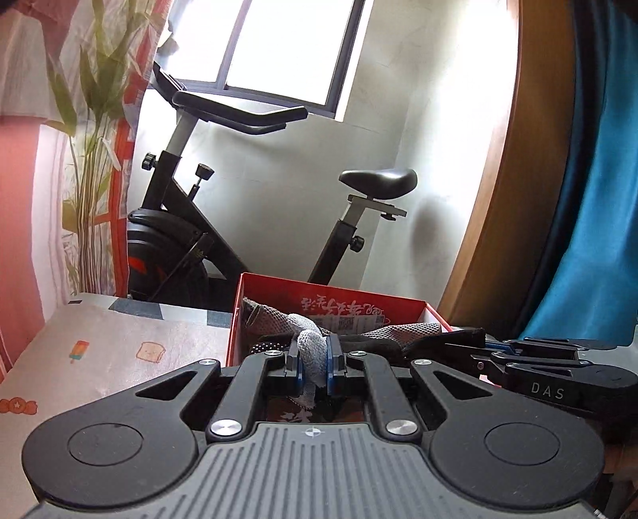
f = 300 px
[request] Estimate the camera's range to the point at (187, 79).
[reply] About 100.5 centimeters
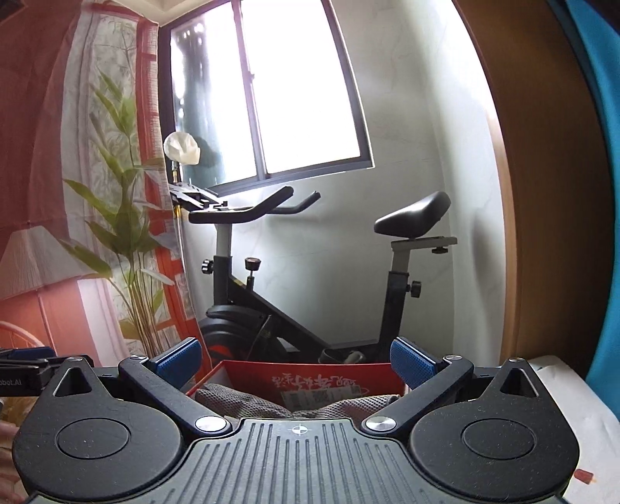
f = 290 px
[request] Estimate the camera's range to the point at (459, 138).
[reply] About 69.0 centimeters
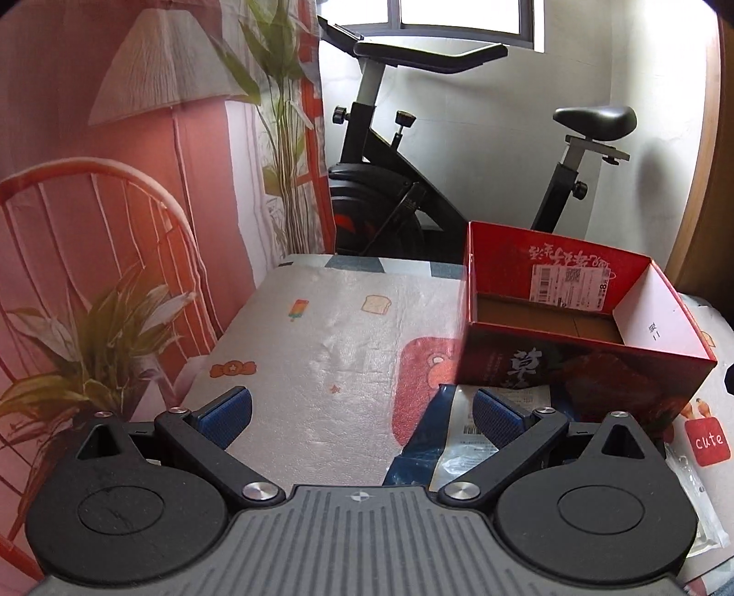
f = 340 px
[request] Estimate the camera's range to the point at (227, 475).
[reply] About 6.5 centimeters
